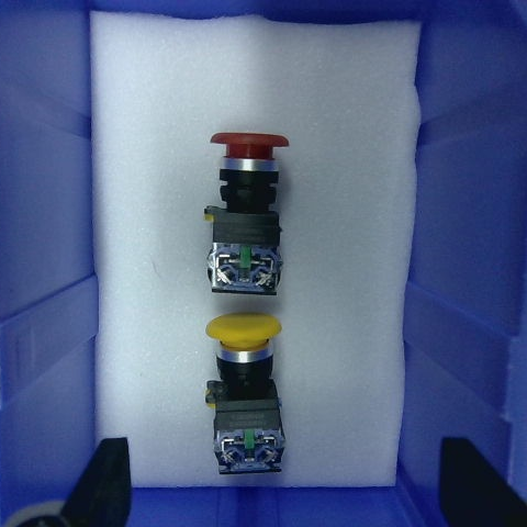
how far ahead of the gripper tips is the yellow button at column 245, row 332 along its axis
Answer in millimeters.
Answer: ~95 mm
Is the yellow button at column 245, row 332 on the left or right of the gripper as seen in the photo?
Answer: left
